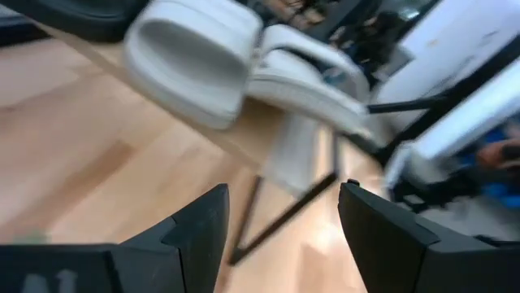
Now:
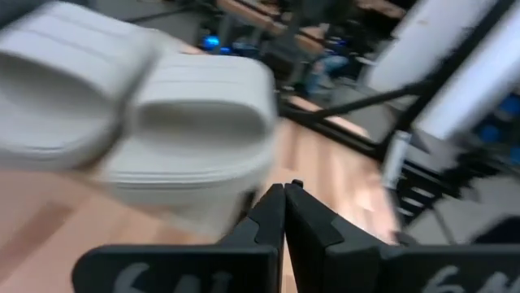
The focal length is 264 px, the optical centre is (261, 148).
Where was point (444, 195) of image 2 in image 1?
[429, 207]
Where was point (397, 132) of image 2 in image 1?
[403, 141]
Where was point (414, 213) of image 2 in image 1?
hidden
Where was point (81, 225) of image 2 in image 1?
[143, 166]
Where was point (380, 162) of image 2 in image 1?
[383, 164]
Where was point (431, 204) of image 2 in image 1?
[419, 212]
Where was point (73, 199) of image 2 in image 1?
[134, 143]
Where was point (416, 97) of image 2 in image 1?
[428, 111]
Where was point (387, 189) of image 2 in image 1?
[386, 190]
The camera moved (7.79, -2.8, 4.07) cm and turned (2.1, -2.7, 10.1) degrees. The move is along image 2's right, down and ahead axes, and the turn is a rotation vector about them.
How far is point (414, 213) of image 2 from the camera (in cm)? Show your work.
In image 1: hidden, so can't triangulate
Depth ≈ 82.4 cm
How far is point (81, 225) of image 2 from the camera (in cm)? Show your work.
In image 1: (143, 166)
Lens distortion: small
Without the rotation = (143, 166) rotated by (-2.1, 2.7, -10.1) degrees = (163, 194)
Disparity in x = 163 - 81 = 82 px
Pixels from centre = 163 - 261 = -98 px
Depth = (focal length * move right - pixels from centre * move ahead) / disparity = (264 * 7.79 - (-98) * 4.07) / 82 = (2056.56 - (-398.86)) / 82 = 2455.42 / 82 = 29.9 cm
